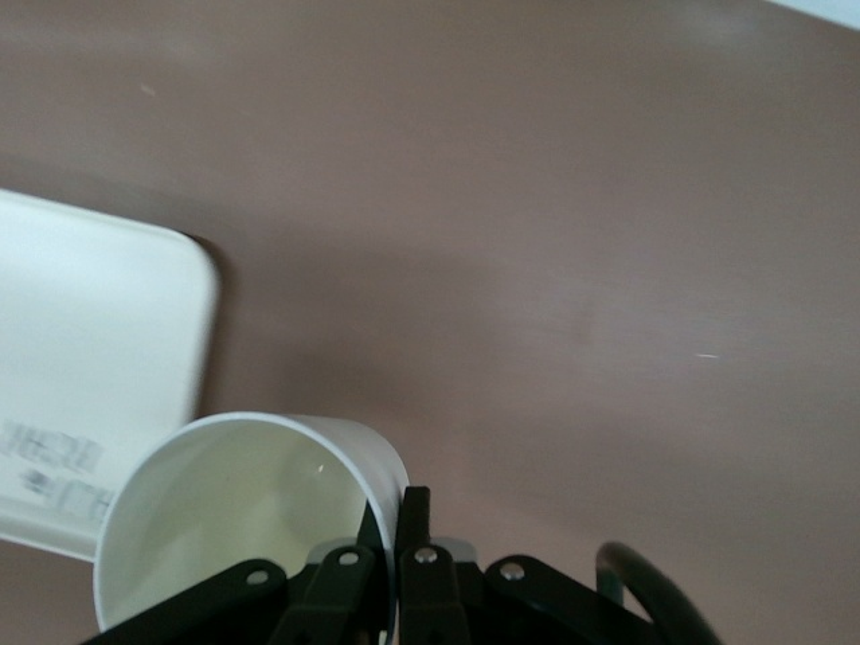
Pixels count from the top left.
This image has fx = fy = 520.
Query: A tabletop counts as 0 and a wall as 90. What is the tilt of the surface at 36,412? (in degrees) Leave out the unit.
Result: 0
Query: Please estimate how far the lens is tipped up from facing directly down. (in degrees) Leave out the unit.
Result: 5
